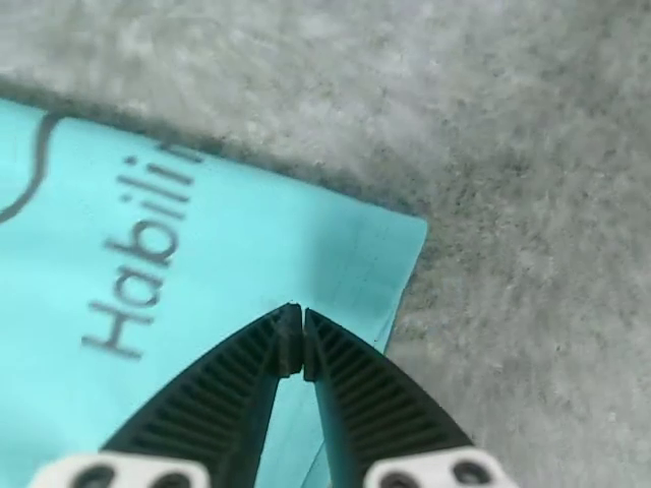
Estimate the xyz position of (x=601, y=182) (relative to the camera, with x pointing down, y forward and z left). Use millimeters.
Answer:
(-18, 132, -76)

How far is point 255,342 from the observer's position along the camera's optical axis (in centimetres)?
11.2

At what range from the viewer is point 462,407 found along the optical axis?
0.160 metres

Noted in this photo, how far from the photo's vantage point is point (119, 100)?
0.394 ft

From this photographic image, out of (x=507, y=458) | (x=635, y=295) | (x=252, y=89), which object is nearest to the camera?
(x=252, y=89)

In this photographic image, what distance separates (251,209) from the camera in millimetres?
125

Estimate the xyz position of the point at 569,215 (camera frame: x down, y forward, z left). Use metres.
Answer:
(-0.009, 0.135, -0.068)

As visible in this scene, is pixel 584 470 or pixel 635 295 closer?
pixel 635 295

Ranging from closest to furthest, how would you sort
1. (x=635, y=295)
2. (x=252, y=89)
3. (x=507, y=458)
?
1. (x=252, y=89)
2. (x=635, y=295)
3. (x=507, y=458)

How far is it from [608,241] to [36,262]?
165mm

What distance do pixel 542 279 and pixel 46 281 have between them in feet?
0.476

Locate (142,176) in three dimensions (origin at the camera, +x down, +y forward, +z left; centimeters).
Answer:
(-1.8, 12.3, 5.2)

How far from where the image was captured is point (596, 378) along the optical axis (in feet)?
0.516

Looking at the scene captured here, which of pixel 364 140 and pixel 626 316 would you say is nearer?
pixel 364 140

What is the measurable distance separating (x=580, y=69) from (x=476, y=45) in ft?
0.094

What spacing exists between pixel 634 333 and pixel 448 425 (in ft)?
0.331

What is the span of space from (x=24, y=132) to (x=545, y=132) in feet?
0.456

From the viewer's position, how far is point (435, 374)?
15.4 centimetres

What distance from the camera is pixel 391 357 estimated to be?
15.1cm

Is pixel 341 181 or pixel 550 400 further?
pixel 550 400

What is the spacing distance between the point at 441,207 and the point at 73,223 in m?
0.102

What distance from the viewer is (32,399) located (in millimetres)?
139

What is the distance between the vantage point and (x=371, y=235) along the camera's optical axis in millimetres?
130
